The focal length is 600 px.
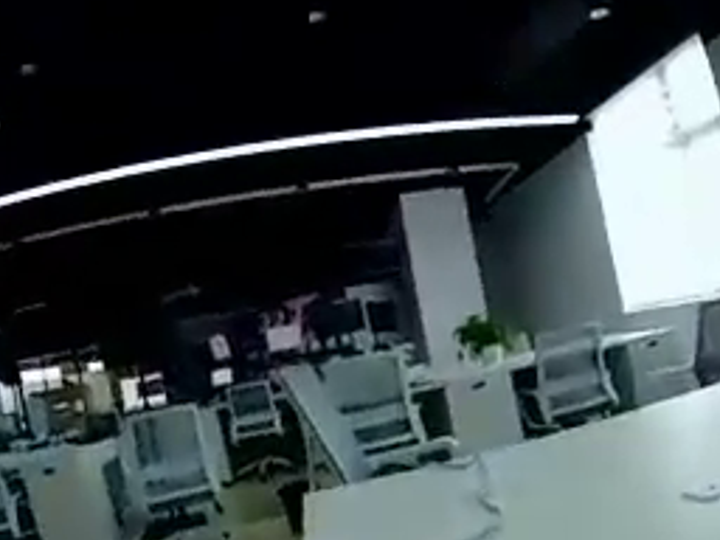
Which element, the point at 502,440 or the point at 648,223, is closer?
the point at 502,440

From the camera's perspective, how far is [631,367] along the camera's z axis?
329.8cm

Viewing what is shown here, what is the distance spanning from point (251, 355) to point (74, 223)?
2109mm

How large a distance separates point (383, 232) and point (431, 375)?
296.2 centimetres

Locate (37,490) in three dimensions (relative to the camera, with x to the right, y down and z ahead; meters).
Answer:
(-1.900, 1.137, 2.813)

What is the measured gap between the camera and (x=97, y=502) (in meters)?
3.012

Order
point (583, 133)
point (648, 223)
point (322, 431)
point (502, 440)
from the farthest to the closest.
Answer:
point (583, 133), point (648, 223), point (502, 440), point (322, 431)

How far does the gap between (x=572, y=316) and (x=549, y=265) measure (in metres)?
0.571

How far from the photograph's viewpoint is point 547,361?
326.0cm

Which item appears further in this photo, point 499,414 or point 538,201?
point 538,201

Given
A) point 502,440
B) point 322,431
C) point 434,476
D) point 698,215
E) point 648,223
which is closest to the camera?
point 434,476

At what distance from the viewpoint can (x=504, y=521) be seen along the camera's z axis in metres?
0.674

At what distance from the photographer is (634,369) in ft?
10.802

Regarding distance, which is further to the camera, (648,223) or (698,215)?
(648,223)

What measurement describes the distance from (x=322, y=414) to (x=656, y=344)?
9.255 feet

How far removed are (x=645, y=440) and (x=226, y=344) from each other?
483.1cm

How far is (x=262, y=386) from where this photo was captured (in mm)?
5337

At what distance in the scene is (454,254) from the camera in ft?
19.310

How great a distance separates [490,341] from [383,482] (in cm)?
281.8

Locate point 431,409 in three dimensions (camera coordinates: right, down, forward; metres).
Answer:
(0.411, 0.822, 3.431)

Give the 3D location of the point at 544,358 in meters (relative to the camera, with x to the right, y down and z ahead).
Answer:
(1.052, 0.510, 3.260)

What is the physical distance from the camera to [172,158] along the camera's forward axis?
4031mm

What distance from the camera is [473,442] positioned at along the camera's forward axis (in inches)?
122.15
